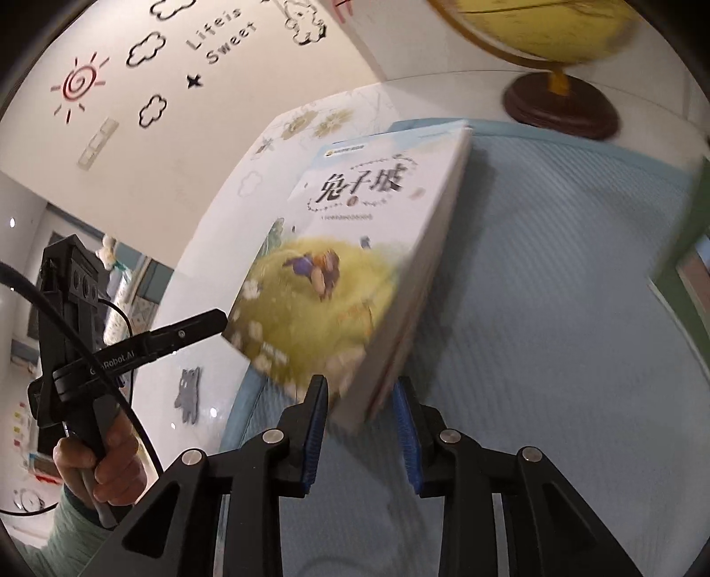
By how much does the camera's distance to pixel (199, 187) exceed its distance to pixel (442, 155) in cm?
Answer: 94.1 centimeters
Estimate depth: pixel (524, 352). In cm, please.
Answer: 13.0 centimeters
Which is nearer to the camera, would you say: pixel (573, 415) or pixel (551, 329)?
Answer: pixel (573, 415)
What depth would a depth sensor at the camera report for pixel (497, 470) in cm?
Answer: 6.5 centimeters
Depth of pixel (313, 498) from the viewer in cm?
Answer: 16.2 centimeters
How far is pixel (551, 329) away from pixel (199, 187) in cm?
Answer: 148.0 centimeters
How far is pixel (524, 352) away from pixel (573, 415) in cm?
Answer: 4.7 centimeters
